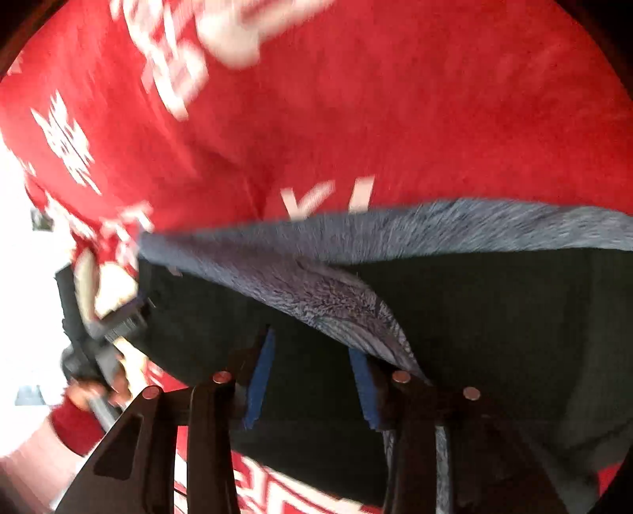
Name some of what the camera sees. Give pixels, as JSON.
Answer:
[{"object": "pants", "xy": [495, 316]}]

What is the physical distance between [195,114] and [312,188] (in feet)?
0.358

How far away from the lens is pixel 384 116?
4.63 inches

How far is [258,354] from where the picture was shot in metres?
0.088

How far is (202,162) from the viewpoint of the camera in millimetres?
194

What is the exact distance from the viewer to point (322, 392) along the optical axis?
0.444 feet

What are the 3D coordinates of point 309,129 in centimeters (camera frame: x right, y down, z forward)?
(-0.1, -9.4, 14.3)

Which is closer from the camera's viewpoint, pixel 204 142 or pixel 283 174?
pixel 204 142

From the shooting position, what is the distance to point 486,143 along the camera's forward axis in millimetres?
107

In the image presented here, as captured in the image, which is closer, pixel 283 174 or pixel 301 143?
pixel 301 143

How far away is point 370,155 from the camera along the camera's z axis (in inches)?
6.15

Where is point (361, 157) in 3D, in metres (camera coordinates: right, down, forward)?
(0.037, -0.082, 0.161)

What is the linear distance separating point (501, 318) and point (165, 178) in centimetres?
33.1

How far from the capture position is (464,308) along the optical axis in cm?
10.7

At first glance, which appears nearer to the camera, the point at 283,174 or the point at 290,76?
the point at 290,76

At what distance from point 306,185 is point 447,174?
0.112 meters

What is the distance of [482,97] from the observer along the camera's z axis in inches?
3.01

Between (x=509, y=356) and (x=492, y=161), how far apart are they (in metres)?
0.115
